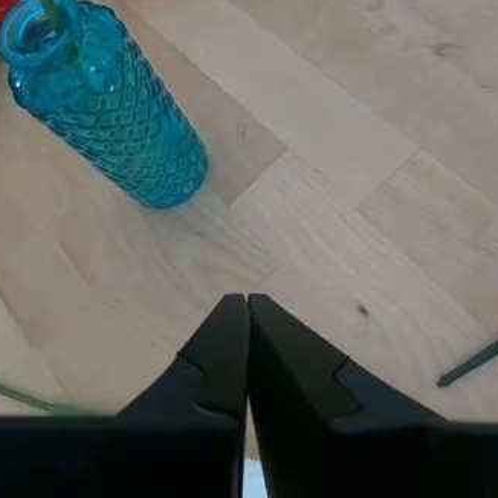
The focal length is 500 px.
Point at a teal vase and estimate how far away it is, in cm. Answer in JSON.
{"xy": [86, 84], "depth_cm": 18.8}
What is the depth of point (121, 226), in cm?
30.0
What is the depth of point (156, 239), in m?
0.29
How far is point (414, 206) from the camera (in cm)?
25.3
